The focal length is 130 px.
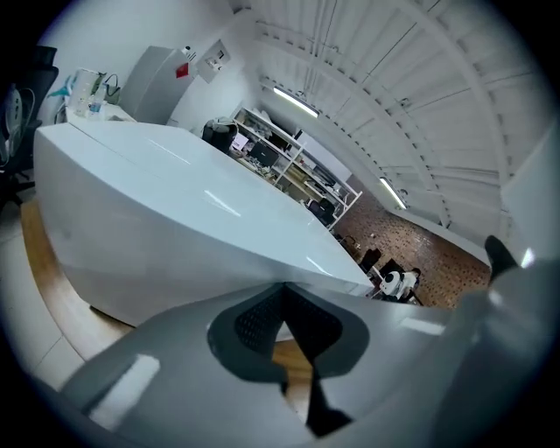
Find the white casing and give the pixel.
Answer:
(175, 219)

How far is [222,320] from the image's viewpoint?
0.052m

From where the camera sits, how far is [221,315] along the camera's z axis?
0.182 feet
